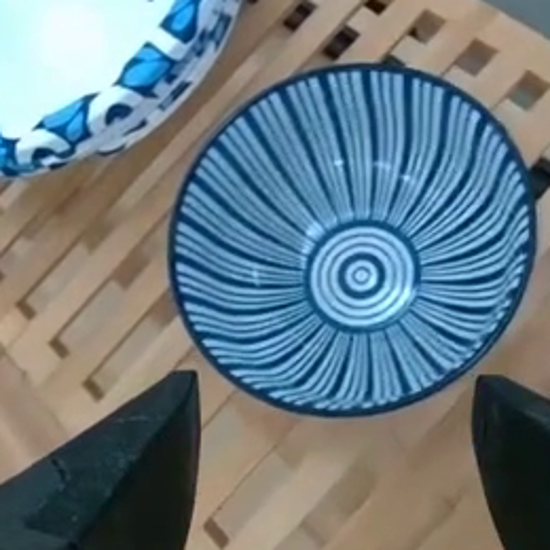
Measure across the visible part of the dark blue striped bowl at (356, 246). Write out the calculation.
Actual size ~ 11.8 cm
Opposite edges: (169, 249), (533, 232)
Size in the image = sqrt((533 - 169)**2 + (249 - 232)**2) = 364 px
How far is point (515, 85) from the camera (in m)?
0.282
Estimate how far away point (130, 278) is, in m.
0.307
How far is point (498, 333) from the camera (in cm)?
21.3
